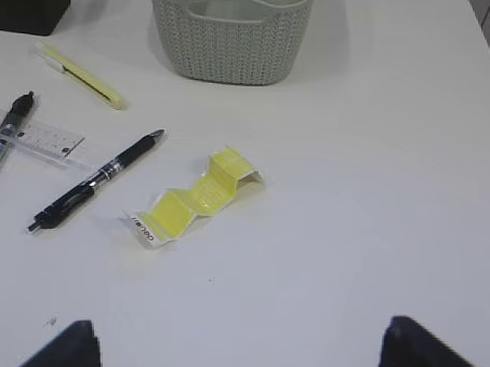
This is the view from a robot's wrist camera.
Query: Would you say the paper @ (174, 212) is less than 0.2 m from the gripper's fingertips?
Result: no
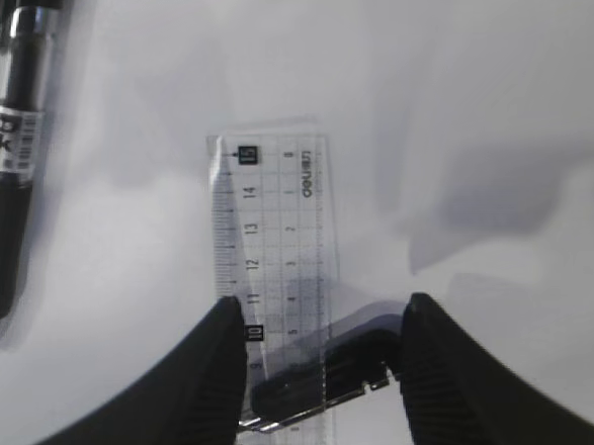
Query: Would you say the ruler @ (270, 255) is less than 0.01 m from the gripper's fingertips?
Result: no
